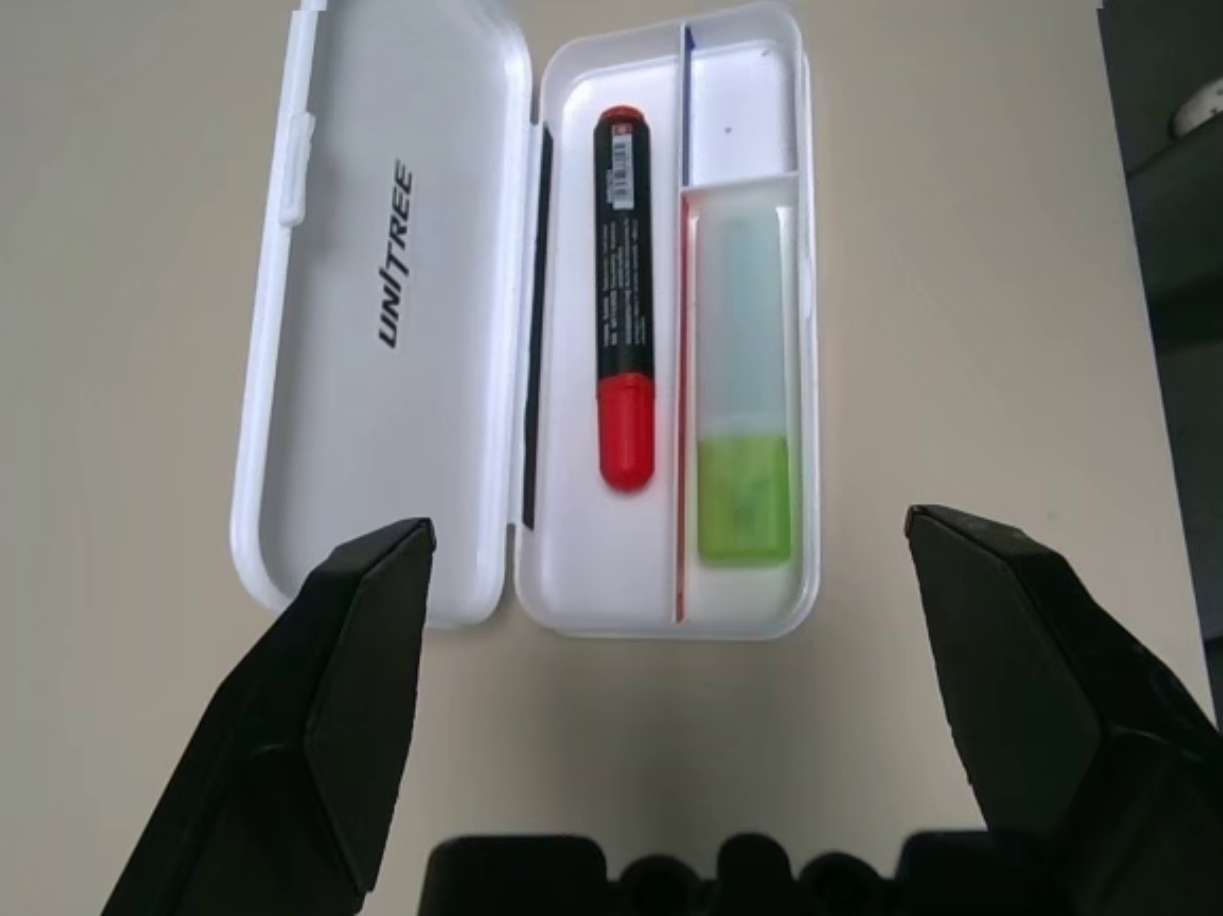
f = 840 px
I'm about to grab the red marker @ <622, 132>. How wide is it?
0.6 in
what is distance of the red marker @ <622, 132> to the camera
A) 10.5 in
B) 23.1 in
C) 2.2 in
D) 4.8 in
A)
